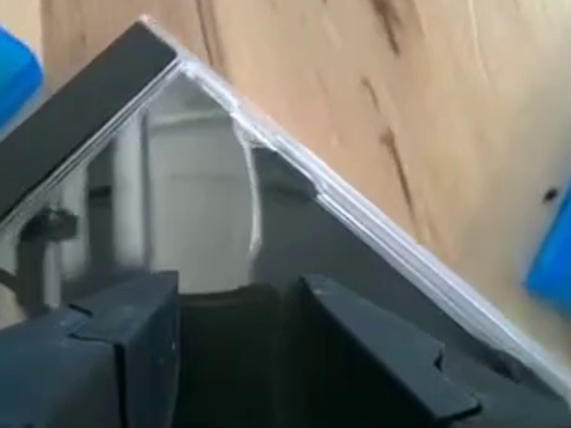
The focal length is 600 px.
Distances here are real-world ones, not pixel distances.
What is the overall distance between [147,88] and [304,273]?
51mm

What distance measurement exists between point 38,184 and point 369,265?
0.07 metres

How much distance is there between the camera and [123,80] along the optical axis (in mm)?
125

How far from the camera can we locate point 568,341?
0.14 metres

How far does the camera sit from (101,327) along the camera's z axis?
0.249ft

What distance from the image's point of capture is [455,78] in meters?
0.15

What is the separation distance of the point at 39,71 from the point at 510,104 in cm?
10.9

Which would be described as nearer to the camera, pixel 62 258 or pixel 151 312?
pixel 151 312

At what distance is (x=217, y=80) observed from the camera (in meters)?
0.13

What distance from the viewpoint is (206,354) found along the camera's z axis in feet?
0.38

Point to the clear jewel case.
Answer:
(197, 175)

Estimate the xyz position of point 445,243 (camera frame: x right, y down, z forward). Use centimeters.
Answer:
(3.4, 0.6, 13.8)

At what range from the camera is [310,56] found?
0.475ft

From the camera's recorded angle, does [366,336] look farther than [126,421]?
Yes

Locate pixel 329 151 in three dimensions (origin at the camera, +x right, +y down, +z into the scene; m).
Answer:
(0.009, -0.014, 0.140)

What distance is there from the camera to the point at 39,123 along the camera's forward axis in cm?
12.0

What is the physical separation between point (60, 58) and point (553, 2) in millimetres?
121
